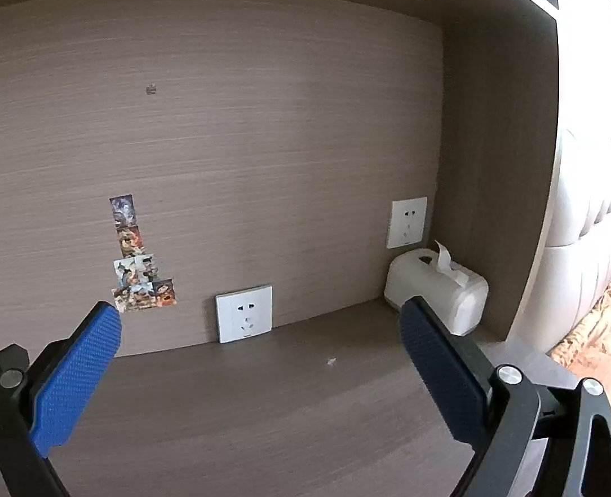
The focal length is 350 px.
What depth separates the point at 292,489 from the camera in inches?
11.53

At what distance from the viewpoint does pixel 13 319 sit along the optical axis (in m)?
0.348

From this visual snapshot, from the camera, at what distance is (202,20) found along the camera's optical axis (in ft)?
1.067

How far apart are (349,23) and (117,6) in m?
0.308

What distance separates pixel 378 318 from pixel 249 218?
0.927 feet

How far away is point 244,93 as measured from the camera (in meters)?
0.386

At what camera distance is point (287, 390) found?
16.80 inches

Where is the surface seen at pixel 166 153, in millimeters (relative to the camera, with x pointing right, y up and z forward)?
(-161, 110, 371)

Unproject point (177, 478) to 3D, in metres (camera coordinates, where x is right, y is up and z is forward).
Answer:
(-0.122, -0.247, 0.289)

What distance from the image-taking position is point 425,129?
536 mm

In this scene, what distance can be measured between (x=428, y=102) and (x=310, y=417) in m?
0.503

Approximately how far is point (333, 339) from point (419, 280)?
0.164 metres

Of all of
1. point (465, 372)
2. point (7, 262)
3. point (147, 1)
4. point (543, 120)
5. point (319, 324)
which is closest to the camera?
point (465, 372)

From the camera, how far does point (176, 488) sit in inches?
10.91

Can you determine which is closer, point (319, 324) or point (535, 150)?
point (535, 150)

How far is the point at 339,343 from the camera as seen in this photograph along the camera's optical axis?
520 mm

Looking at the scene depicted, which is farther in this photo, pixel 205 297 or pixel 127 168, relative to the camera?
pixel 205 297

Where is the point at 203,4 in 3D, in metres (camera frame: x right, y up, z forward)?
(-0.112, 0.283, 0.317)

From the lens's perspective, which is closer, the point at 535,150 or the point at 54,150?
the point at 54,150

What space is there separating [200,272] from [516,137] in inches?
19.39

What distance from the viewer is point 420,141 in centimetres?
54.0

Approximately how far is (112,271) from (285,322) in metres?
0.280

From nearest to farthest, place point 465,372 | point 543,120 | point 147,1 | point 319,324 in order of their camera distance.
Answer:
1. point 465,372
2. point 147,1
3. point 543,120
4. point 319,324
